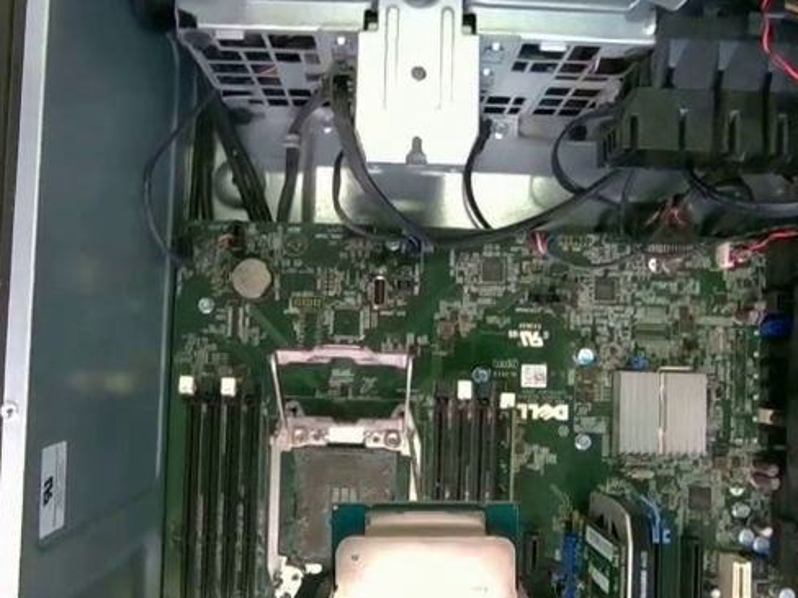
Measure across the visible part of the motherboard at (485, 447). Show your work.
Physical size ≈ 30.1 cm
Edges: (168, 440), (755, 454)
Size in pixels = sqrt((755 - 168)^2 + (454 - 440)^2) = 587 px
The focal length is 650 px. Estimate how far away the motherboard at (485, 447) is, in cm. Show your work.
Distance from the camera = focal length * physical size / size in pixels = 650 * 30.1 / 587 = 33.3 cm
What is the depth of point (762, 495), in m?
0.332
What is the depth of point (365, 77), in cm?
25.5
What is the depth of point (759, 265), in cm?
33.5
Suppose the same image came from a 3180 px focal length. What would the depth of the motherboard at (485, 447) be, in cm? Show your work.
Distance from the camera = focal length * physical size / size in pixels = 3180 * 30.1 / 587 = 163.1 cm
